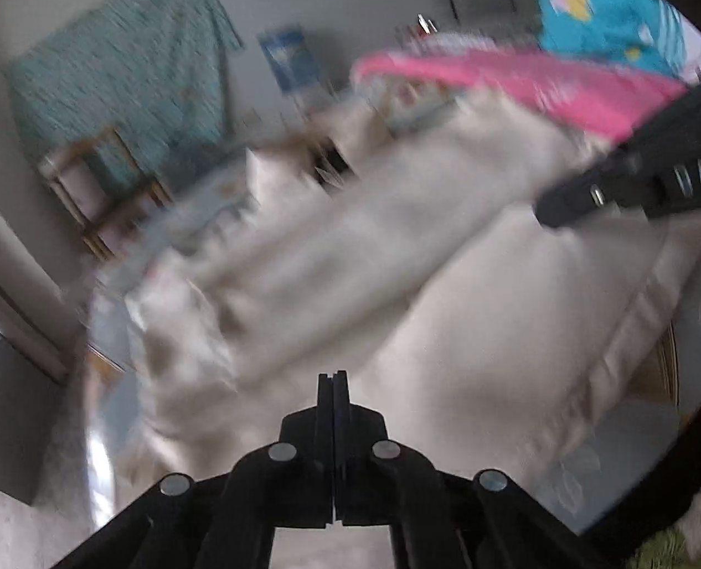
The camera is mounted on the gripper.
| jacket pixel | (381,273) |
